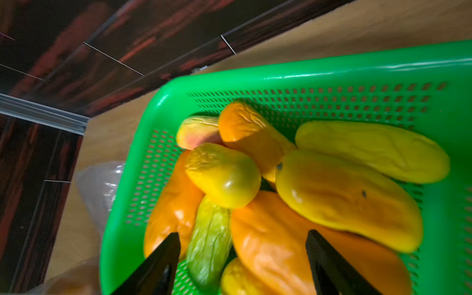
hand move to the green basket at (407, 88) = 12.3 centimeters right; 6.9 centimeters up; 6.5 centimeters forward
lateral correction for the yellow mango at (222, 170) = 1.6 centimeters left
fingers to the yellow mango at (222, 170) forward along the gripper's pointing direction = 5.9 centimeters
